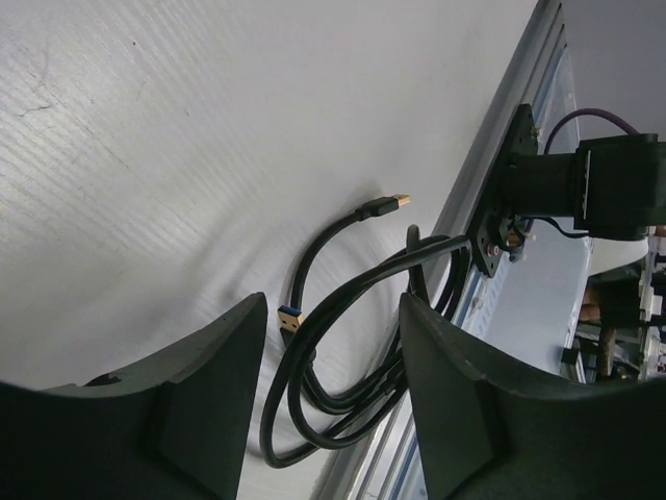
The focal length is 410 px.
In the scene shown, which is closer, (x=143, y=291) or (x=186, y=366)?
(x=186, y=366)

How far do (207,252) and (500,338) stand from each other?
0.395 m

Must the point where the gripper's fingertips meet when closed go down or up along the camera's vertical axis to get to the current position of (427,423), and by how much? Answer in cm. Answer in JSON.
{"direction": "down", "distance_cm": 2.8}

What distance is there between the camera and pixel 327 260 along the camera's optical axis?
0.765 feet

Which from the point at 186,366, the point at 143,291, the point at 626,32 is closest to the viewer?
the point at 186,366

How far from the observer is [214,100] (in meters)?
0.170

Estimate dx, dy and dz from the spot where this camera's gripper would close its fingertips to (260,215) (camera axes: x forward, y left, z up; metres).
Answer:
(0.045, 0.034, 0.037)

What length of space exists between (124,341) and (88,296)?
2.2 cm

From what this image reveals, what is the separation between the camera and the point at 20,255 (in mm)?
125

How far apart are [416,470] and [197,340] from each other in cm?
30.8

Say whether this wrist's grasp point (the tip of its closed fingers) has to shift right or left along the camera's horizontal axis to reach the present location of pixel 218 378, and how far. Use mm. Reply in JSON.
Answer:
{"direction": "left", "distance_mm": 25}

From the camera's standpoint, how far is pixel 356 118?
0.241 meters

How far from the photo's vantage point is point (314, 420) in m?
0.238

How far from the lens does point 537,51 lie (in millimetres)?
495

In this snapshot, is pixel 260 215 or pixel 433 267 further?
pixel 433 267

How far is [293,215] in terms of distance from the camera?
0.210m

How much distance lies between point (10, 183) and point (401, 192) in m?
0.219

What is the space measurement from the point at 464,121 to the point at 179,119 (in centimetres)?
26.5

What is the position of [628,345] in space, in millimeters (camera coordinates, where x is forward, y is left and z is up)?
(2658, -1926, -584)

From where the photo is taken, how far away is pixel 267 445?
0.614 feet

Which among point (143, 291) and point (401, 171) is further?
point (401, 171)

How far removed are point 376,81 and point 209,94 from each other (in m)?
0.121

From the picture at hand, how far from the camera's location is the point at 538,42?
1.632 feet

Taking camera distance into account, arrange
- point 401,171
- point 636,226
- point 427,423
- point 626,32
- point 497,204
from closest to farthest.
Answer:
point 427,423, point 401,171, point 636,226, point 497,204, point 626,32

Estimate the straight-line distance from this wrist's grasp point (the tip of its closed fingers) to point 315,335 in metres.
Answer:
0.041

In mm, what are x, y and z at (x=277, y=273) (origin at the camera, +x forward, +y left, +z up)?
(205, 29, -8)

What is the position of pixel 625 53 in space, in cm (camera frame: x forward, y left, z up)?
(56.2, -40.4, 28.2)
